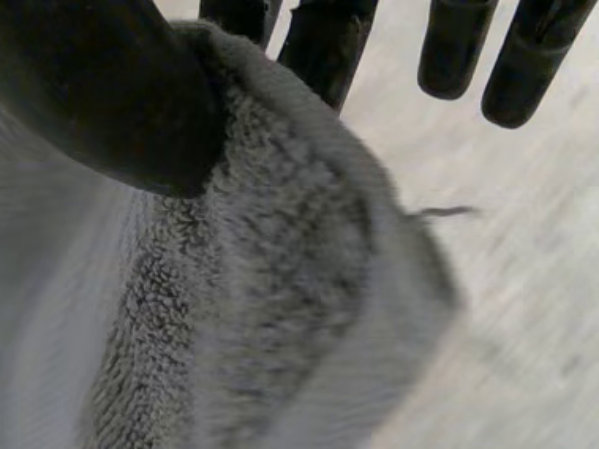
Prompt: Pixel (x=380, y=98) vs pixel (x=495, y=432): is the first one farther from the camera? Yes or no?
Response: Yes

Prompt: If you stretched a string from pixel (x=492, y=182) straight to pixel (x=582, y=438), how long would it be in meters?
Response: 0.236

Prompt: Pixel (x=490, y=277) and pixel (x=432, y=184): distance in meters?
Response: 0.105

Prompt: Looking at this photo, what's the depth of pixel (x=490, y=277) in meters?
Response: 0.560

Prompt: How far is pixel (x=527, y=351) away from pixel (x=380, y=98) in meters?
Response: 0.286

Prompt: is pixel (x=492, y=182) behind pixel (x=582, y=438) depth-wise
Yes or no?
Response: Yes

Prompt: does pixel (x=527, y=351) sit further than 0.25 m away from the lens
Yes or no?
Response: Yes

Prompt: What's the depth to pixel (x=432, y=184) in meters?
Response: 0.603

